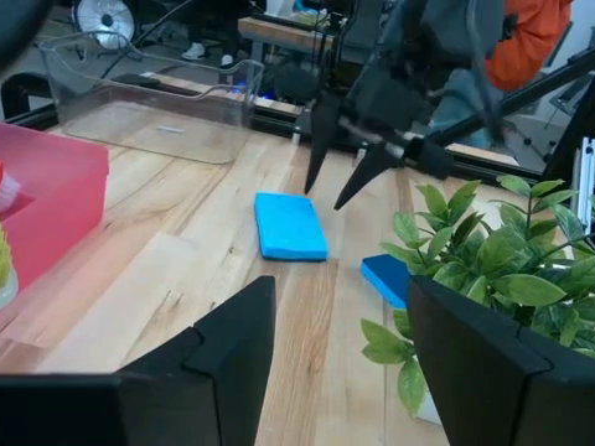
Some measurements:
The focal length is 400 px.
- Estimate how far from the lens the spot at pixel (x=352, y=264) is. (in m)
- It's about 0.393 meters away.
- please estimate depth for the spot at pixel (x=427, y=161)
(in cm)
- Roughly 39.9 centimeters.
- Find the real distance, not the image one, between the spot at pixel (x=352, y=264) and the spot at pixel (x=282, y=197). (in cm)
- Roughly 11.3 centimeters in a straight line.
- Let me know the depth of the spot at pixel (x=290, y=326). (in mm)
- Looks like 311 millimeters.
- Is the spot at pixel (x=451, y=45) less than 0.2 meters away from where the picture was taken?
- Nope.
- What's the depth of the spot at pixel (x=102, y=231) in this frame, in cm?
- It's roughly 36.8 centimeters from the lens.
